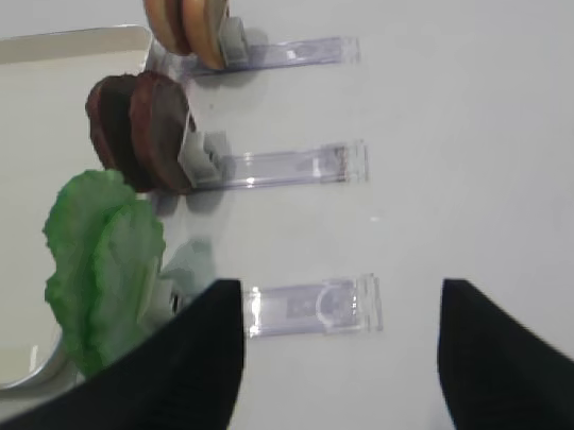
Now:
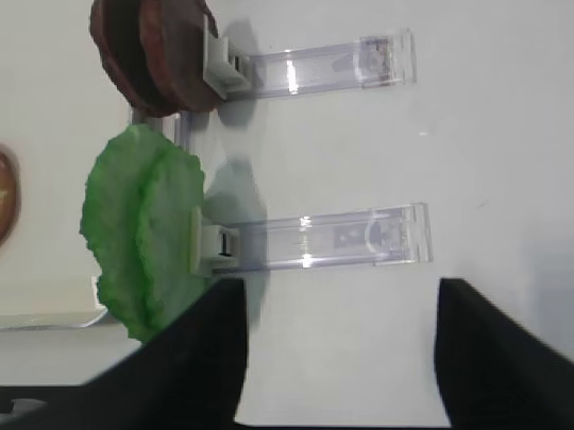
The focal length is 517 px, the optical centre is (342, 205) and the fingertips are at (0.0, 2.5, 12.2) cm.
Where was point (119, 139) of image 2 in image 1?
[95, 172]
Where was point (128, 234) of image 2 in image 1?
[87, 248]
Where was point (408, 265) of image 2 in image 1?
[359, 334]
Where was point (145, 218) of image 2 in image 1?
[106, 238]
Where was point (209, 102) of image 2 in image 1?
[181, 184]
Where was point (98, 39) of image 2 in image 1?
[91, 112]
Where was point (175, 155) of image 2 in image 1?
[143, 208]
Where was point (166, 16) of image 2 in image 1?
[155, 100]
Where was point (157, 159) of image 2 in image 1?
[127, 203]
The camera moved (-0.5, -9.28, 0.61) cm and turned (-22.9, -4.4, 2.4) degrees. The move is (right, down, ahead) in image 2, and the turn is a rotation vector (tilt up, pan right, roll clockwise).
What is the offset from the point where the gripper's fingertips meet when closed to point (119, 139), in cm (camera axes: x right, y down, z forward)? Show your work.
Match in image 1: (95, 172)
Lens distortion: small
With the camera's turn undone = (95, 172) rotated by (22.9, 4.4, -2.4) degrees = (113, -37)
Disparity in y = -37 - 139 = -176 px
Pixels from centre = -37 - 205 = -242 px
Depth = (focal length · move down - pixels from centre · move ahead) / disparity = (517 · (-9.28) - (-242) · 0.61) / (-176) = (-4797.76 - (-147.62)) / (-176) = -4650.14 / (-176) = 26.4 cm
Right of the camera = (x - centre x) · depth / focal length = (119 - 342) · 26.4 / 517 = -11.4 cm
Down from the camera = (y - centre y) · depth / focal length = (139 - 205) · 26.4 / 517 = -3.4 cm
From the fingertips = (right, down, depth) - fingertips = (-11.4, -3.4, 26.4) - (0.0, 2.5, 12.2) = (-11.4, -5.9, 14.2) cm
Between the fingers? no
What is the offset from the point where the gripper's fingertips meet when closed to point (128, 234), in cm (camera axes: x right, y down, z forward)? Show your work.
Match in image 1: (87, 248)
Lens distortion: small
With the camera's turn undone = (87, 248) rotated by (22.9, 4.4, -2.4) degrees = (123, 48)
Disparity in y = 48 - 234 = -186 px
Pixels from centre = 48 - 205 = -157 px
Depth = (focal length · move down - pixels from centre · move ahead) / disparity = (517 · (-9.28) - (-157) · 0.61) / (-186) = (-4797.76 - (-95.77)) / (-186) = -4701.99 / (-186) = 25.3 cm
Right of the camera = (x - centre x) · depth / focal length = (128 - 342) · 25.3 / 517 = -10.5 cm
Down from the camera = (y - centre y) · depth / focal length = (234 - 205) · 25.3 / 517 = 1.4 cm
From the fingertips = (right, down, depth) - fingertips = (-10.5, 1.4, 25.3) - (0.0, 2.5, 12.2) = (-10.5, -1.1, 13.1) cm
Between the fingers? no
